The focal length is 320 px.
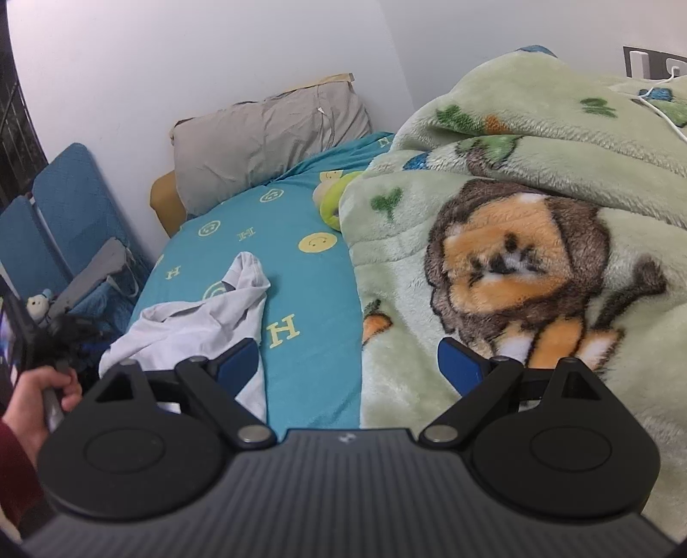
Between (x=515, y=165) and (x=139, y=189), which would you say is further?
(x=139, y=189)

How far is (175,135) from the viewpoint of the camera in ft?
3.009

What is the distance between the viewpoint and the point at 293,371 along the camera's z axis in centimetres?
33.2

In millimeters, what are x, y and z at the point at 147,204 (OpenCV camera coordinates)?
(-795, -241, 1069)

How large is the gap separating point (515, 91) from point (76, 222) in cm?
144.0

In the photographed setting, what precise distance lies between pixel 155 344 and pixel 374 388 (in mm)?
360

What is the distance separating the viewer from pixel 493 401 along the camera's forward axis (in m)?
0.065

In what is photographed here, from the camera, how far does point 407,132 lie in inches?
14.35

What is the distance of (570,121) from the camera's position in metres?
0.186

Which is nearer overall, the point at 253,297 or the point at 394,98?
the point at 253,297

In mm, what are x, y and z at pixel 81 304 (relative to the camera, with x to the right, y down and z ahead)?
(-837, 122, 735)

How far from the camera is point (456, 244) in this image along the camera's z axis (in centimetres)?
23.6

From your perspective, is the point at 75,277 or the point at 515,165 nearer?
the point at 515,165

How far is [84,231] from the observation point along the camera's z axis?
96.2 cm

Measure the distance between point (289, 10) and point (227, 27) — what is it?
237mm

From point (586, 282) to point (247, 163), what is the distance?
0.947m

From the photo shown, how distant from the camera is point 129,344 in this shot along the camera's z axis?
0.441 meters

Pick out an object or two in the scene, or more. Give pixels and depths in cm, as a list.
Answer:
- smooth matt wall [172, 56]: 84.8 cm
- creased grey fabric pillow [266, 137]: 90.1 cm
- thin white cloth garment [193, 322]: 41.9 cm
- plush green blanket [537, 163]: 19.4 cm
- smooth teal cotton-like sheet [314, 344]: 35.8 cm
